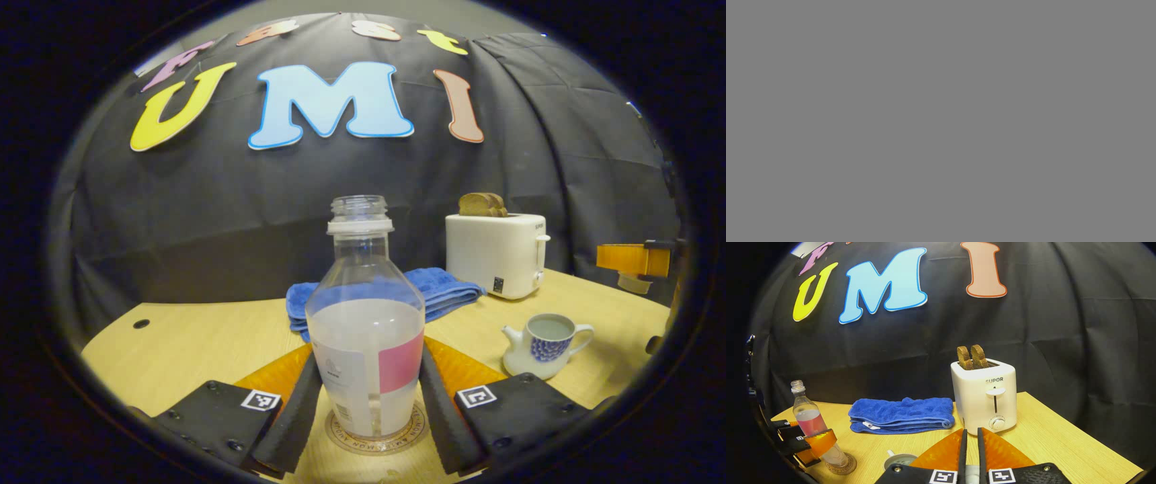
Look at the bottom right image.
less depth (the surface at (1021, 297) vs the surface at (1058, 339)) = surface at (1058, 339)
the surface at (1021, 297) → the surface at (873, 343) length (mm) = 572
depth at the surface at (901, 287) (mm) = 451
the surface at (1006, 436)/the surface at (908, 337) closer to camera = surface at (1006, 436)
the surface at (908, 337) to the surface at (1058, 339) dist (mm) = 515
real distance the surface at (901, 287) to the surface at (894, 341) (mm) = 213
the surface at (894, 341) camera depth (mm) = 484
